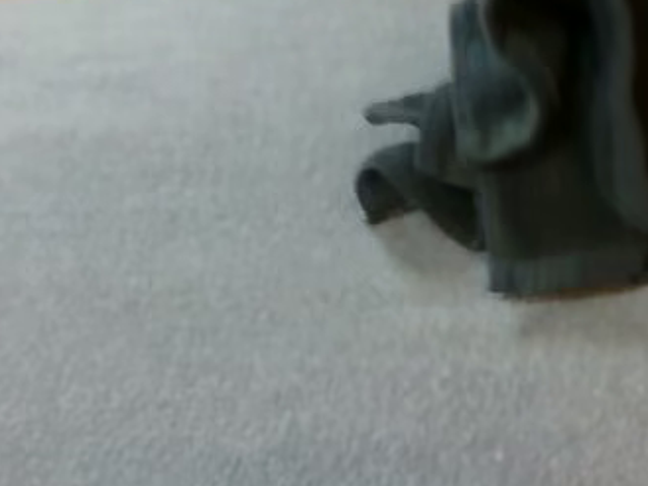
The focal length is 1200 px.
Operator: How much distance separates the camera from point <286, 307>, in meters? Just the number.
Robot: 0.578
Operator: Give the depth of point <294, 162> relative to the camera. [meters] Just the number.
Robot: 0.647
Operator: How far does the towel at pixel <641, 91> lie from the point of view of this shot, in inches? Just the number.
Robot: 19.3
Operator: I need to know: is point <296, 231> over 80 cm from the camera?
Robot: No
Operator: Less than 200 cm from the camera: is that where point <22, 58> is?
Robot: Yes
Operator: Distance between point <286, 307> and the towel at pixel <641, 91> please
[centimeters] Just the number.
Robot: 19.6
